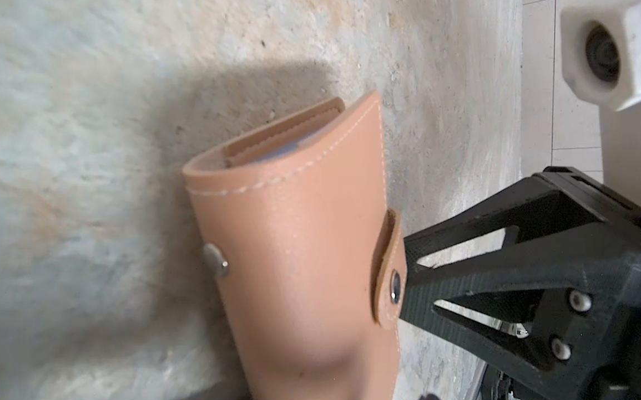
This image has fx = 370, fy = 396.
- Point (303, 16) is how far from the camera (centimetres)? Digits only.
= 11.3
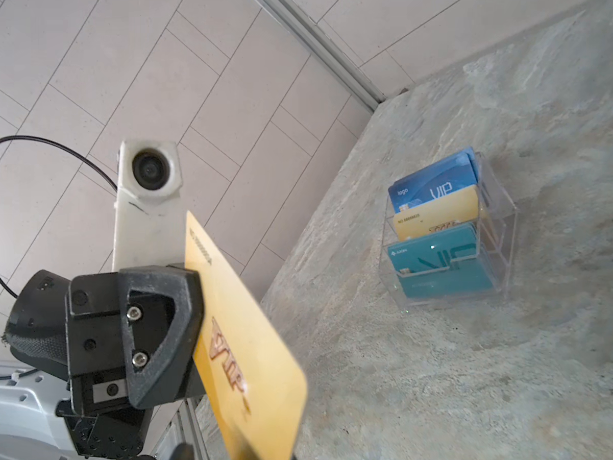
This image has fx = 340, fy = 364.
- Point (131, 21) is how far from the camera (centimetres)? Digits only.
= 63.1
